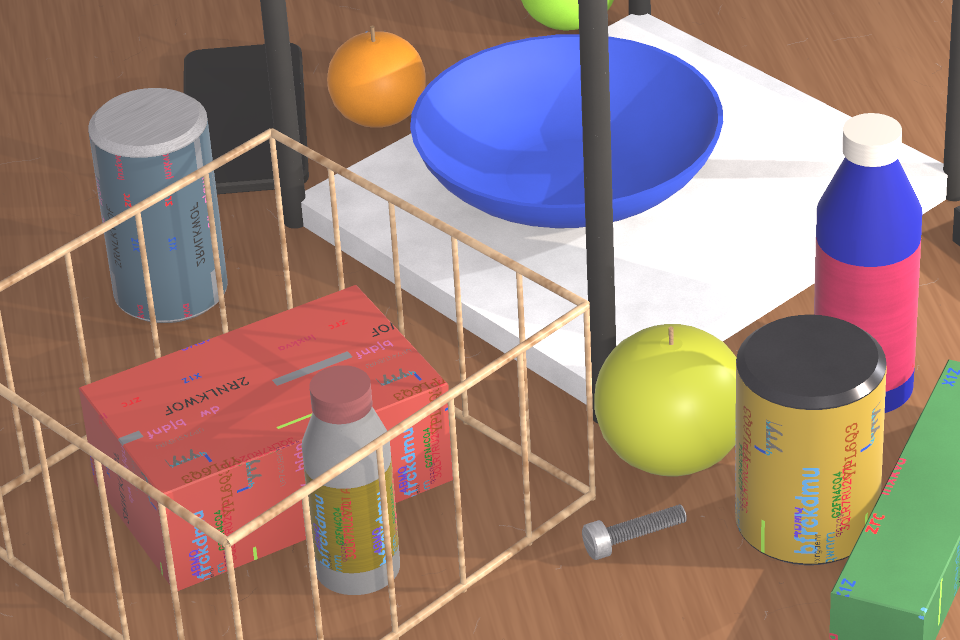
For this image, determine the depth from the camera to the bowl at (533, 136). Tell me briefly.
Around 1.80 metres.
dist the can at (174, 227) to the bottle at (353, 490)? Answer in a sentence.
It's about 0.26 metres.
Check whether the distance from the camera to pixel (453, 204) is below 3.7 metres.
yes
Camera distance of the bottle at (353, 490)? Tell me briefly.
1.48 metres from the camera.
